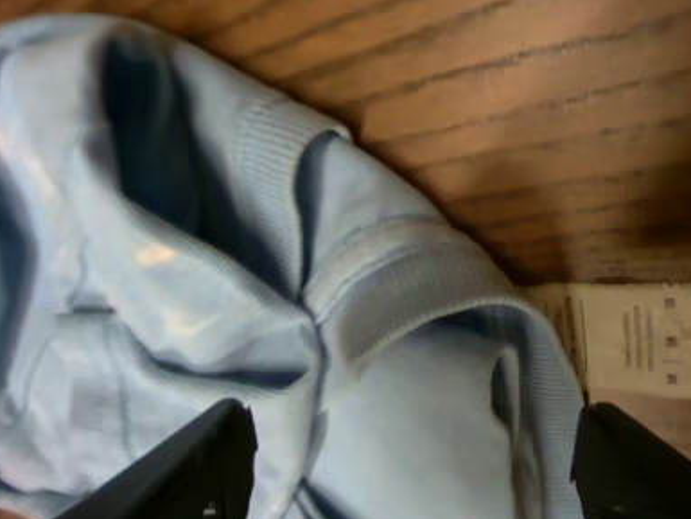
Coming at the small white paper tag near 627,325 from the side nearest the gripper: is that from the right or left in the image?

Left.

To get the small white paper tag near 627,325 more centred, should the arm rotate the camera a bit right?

Yes.

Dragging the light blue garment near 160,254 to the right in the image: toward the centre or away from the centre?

Toward the centre.

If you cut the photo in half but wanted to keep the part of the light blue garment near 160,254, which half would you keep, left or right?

Left.

